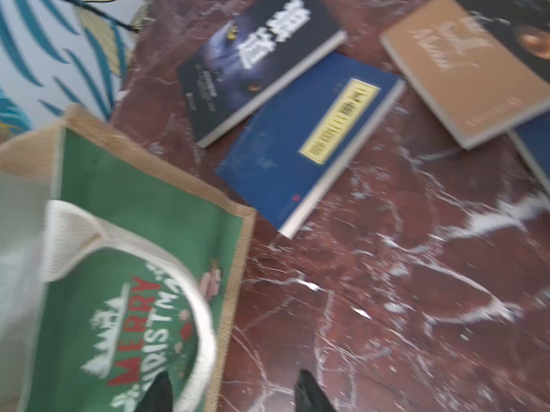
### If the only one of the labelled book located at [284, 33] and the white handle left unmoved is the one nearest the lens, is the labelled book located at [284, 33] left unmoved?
no

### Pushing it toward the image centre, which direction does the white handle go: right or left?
right

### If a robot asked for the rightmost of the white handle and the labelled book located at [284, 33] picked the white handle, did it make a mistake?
yes

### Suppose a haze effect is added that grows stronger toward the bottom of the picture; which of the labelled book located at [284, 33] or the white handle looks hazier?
the white handle

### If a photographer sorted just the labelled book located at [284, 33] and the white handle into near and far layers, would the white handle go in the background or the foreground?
the foreground

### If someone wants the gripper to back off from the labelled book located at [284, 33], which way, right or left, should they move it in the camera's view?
left

